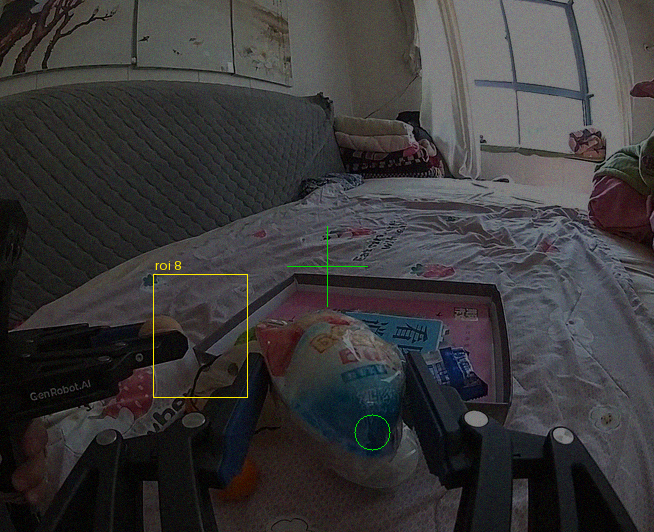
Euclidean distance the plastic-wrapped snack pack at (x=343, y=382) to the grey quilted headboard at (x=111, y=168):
889 millimeters
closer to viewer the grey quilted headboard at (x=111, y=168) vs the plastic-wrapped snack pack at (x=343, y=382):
The plastic-wrapped snack pack
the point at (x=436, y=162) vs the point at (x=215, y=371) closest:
The point at (x=215, y=371)
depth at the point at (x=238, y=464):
73 millimeters
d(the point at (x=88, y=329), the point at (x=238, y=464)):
177 millimeters
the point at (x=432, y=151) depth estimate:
2126 millimeters
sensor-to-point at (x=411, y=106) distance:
2474 millimeters
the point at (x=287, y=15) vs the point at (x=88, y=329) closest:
The point at (x=88, y=329)
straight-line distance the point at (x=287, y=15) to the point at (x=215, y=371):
2342 millimeters
